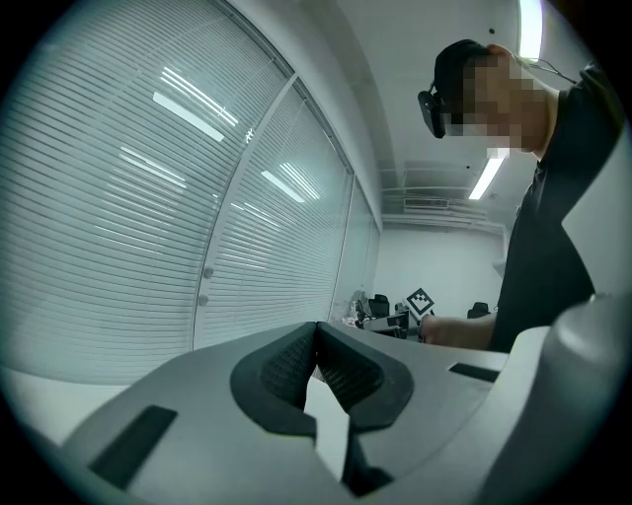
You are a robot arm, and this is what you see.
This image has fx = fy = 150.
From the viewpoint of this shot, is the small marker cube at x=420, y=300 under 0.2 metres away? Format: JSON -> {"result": false}
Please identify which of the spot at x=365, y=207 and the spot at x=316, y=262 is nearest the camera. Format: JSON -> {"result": "spot at x=316, y=262"}
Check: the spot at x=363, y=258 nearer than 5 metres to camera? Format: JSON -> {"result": true}
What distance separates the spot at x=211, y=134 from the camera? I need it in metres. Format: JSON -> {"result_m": 0.391}
